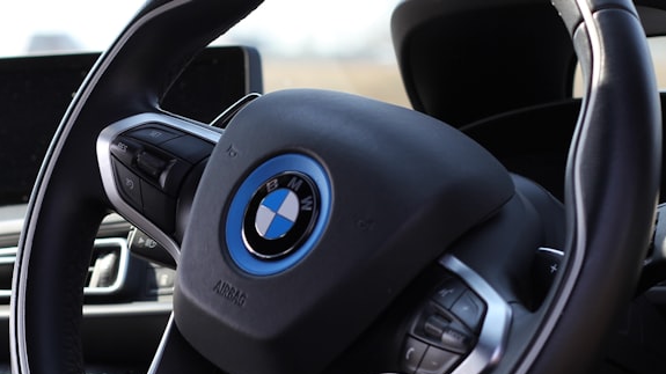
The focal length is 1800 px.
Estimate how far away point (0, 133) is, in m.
1.43
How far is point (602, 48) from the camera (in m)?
0.84
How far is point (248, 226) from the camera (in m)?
0.91
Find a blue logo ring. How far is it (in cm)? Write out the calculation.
Position in the image: (277, 214)
Endpoints: (242, 270), (312, 159)
Span in pixels = √((312 − 242)² + (270 − 159)²) = 131 px
Actual span ≈ 6.6 cm
Distance = focal length × actual span / span in pixels = 1800 × 6.6 / 131 = 90.7 cm
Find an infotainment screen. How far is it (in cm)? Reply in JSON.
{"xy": [26, 116], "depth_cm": 141.7}
